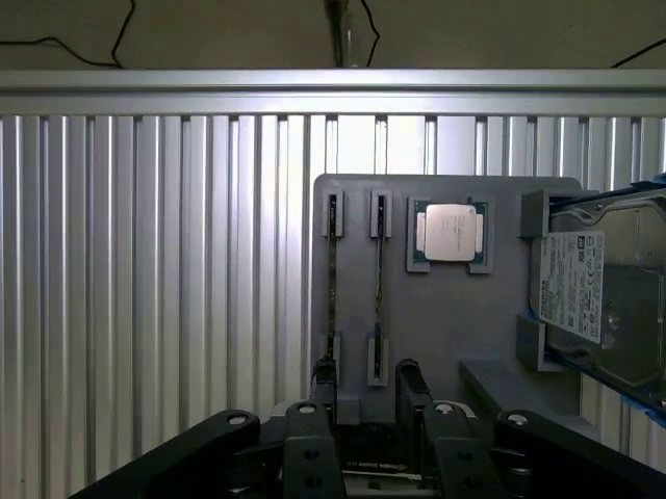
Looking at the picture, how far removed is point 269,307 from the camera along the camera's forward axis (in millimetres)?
333

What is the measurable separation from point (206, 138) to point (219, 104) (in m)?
0.030

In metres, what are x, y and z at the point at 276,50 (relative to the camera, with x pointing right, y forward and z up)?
(-0.161, 1.175, 0.589)

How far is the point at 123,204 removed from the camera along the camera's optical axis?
1.106 feet

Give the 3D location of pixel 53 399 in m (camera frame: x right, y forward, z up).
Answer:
(-0.235, 0.342, -0.123)

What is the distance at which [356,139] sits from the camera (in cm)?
32.7

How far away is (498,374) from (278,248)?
0.620ft

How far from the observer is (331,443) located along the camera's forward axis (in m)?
0.088

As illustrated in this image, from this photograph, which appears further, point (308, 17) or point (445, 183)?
point (308, 17)

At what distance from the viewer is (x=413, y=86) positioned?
324mm

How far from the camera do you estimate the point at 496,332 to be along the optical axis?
0.317 metres

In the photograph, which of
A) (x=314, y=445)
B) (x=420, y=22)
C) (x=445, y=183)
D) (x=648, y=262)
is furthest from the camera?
(x=420, y=22)

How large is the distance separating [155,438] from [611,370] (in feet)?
1.087

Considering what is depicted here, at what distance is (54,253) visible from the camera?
341mm

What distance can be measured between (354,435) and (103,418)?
21.6 centimetres

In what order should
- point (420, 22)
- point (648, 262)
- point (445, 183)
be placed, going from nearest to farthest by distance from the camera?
point (648, 262), point (445, 183), point (420, 22)

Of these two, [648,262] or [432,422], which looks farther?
[648,262]

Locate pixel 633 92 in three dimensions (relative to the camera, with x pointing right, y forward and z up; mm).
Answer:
(235, 317, 127)

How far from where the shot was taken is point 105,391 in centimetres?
33.9

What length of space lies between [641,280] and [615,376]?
53 mm

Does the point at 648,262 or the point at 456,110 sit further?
the point at 456,110

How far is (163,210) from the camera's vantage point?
0.336 metres

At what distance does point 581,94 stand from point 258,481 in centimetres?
35.9
